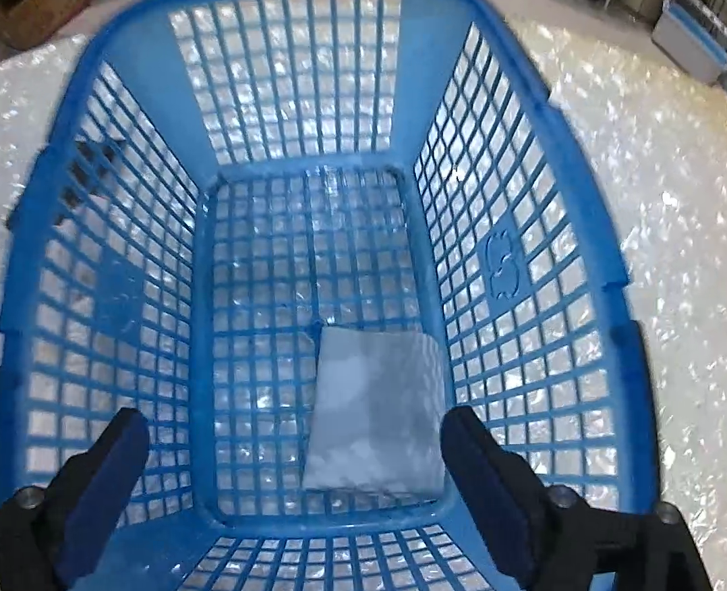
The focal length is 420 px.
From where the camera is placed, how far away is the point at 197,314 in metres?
0.22

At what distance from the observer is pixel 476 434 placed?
9.7 cm

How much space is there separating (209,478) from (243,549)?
0.04 metres

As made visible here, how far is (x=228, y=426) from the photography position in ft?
0.67

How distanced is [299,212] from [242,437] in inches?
5.43

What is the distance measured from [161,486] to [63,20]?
167.1 centimetres

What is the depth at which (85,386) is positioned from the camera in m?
0.12

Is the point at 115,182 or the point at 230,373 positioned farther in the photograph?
the point at 230,373

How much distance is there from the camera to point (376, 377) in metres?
0.20

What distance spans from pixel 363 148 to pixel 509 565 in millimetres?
238

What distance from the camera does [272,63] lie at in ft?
0.62

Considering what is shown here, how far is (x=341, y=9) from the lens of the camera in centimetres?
16.6

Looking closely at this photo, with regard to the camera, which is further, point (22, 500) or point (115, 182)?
point (115, 182)

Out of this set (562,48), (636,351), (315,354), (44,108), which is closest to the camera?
(636,351)

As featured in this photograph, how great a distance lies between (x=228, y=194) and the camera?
9.93 inches

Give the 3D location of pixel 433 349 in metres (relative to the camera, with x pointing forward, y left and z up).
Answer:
(0.214, -0.037, -0.028)

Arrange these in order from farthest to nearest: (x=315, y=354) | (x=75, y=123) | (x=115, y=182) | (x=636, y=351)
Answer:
(x=315, y=354) → (x=115, y=182) → (x=75, y=123) → (x=636, y=351)

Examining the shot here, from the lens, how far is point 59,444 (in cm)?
9.7

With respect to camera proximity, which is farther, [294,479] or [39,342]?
[294,479]

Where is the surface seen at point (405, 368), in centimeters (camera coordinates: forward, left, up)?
(20.5, -2.2, -3.6)

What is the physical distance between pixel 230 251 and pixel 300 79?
0.360 feet

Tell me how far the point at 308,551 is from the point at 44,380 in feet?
0.48

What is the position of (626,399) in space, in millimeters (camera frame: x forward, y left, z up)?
(89, -69, -26)
